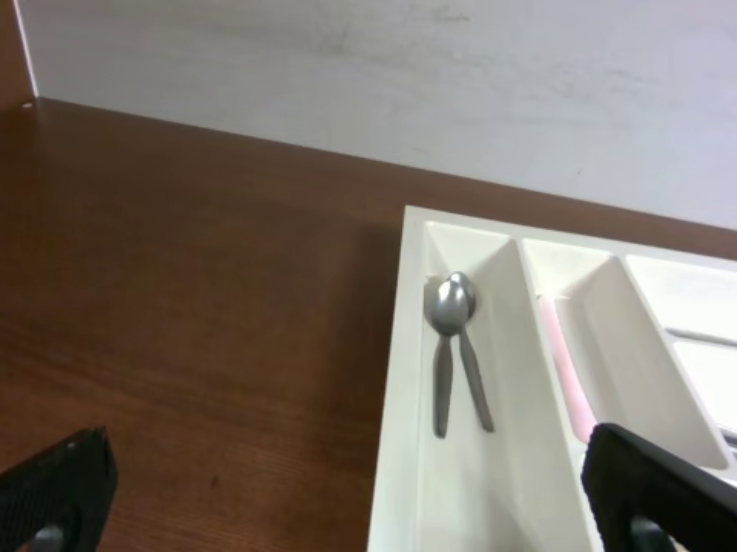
the spoon near [446, 308] approach depth from the fingertips: 25.7 cm
forward gap from fingertips along the approach axis to the metal utensil near [469, 359]: 21.8 cm
lateral correction for the spoon near [446, 308]: 7.0 cm right
sideways offset of the metal utensil near [469, 359] from fingertips: 8.1 cm right
